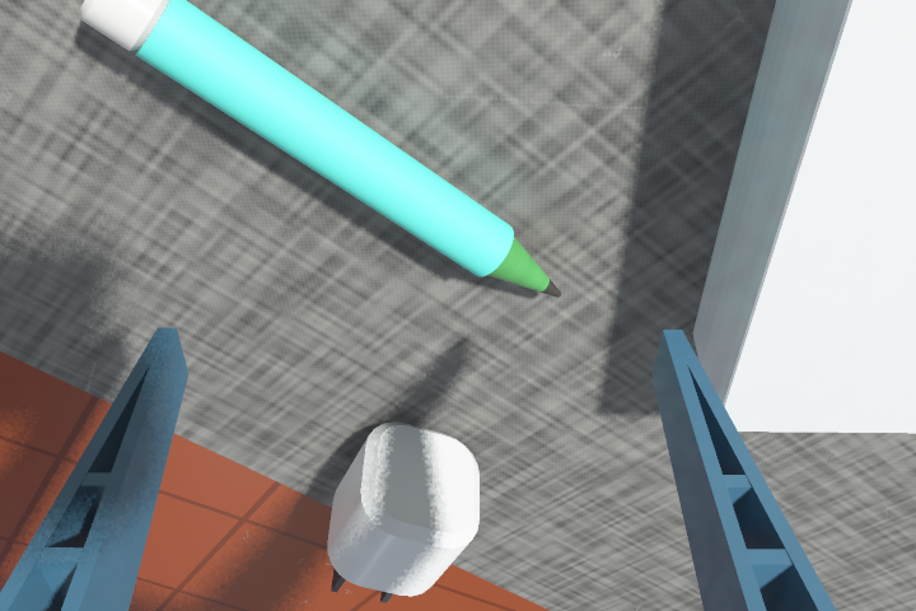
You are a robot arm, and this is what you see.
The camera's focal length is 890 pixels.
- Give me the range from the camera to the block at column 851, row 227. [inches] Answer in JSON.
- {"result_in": 5.0}
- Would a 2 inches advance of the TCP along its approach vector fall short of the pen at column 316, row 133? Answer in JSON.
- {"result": false}
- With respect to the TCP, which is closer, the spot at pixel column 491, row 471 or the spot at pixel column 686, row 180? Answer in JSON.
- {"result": "spot at pixel column 686, row 180"}
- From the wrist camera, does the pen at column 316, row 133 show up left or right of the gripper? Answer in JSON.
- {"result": "left"}
